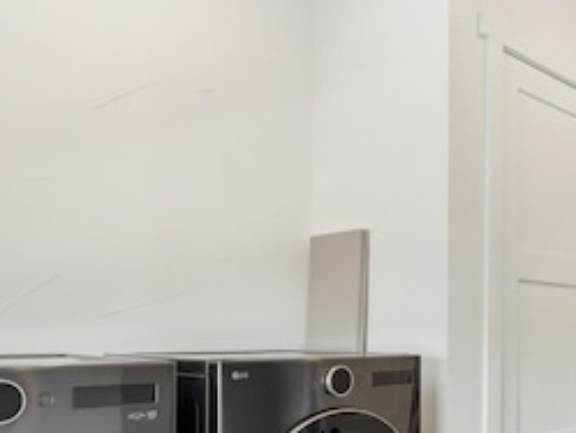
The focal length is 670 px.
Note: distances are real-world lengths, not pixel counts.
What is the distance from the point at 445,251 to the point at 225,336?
837 mm

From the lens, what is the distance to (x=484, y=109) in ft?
7.57

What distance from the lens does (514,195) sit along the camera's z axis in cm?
239

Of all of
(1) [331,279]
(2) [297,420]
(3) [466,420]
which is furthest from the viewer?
(1) [331,279]

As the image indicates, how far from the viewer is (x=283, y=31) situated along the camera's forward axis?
9.05ft

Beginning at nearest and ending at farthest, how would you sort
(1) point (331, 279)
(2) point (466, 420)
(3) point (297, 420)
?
1. (3) point (297, 420)
2. (2) point (466, 420)
3. (1) point (331, 279)

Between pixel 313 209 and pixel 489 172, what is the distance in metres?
0.74

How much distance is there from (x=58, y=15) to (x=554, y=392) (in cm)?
210

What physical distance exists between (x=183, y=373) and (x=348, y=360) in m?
0.41

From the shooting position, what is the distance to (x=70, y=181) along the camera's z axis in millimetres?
2205

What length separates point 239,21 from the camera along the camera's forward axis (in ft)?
8.68

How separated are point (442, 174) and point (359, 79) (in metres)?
0.59

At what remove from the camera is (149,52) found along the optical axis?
7.94 ft

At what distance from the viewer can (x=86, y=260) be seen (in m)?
2.19

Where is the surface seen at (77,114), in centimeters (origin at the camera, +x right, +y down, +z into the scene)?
(-60, -28, 225)

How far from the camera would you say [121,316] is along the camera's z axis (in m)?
2.21

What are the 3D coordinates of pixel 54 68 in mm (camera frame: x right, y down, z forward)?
(-654, -408, 2235)

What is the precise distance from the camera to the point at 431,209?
2.20 meters

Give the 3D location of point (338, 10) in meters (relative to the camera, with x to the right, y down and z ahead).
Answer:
(0.22, -0.77, 2.74)

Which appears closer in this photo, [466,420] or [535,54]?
[466,420]

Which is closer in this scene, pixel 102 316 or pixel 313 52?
pixel 102 316

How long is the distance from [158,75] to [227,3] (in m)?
0.42
